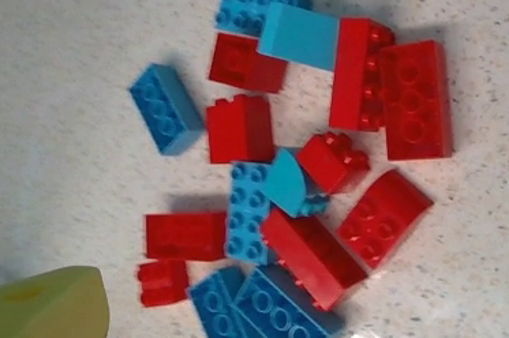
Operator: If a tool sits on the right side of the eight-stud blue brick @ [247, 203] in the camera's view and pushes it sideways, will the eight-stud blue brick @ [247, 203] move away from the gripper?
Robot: Yes
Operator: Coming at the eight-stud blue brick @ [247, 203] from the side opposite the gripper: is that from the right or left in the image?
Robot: Left
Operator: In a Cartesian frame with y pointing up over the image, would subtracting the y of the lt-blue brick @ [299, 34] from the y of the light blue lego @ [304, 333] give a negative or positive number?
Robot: Negative
